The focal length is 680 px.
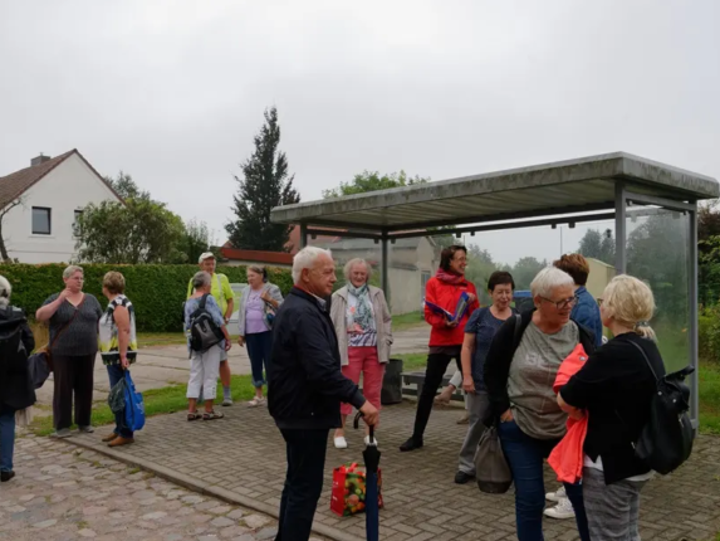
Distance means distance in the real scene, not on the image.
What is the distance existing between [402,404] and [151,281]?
16.9 meters

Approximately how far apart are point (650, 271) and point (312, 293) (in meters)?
4.31

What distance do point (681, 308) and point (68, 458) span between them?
6.47m

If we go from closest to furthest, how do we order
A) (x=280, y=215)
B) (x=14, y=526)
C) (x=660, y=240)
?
1. (x=14, y=526)
2. (x=660, y=240)
3. (x=280, y=215)

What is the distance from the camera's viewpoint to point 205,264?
8562mm

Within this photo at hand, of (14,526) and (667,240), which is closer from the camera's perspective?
(14,526)

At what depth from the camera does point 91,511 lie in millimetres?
5031

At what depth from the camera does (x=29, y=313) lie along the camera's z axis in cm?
2070

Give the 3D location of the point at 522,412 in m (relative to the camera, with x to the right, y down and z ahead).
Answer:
(0.83, 0.72, 3.48)

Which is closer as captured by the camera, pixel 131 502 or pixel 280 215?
pixel 131 502

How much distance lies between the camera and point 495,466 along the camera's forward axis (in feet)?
11.7

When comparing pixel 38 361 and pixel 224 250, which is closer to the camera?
pixel 38 361

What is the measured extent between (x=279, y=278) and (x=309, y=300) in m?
24.6

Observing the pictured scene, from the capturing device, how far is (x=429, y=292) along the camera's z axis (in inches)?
256

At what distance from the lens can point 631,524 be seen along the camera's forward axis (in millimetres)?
2975

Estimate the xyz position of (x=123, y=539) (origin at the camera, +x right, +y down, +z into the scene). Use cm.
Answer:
(-157, 178, 448)

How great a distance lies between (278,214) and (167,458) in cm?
389

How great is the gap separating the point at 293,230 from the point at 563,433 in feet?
210

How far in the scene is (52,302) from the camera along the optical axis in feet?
23.4

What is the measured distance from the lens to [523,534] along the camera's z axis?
3418mm

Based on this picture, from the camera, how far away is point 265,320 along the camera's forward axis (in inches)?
335

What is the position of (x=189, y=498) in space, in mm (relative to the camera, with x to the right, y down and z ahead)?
(-1343, 1791, 5304)

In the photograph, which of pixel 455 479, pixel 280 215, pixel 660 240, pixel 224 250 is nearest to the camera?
pixel 455 479
